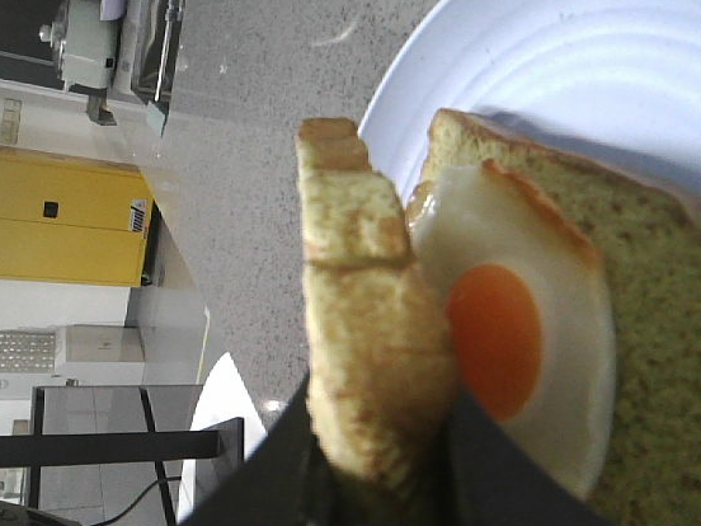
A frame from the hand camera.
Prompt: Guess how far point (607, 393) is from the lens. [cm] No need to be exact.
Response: 13 cm

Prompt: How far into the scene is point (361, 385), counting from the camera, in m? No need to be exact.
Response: 0.08 m

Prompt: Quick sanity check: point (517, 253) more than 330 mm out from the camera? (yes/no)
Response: no

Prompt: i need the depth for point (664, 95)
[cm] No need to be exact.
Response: 15 cm

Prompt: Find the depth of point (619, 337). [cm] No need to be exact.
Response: 13 cm

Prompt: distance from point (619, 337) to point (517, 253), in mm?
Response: 32 mm

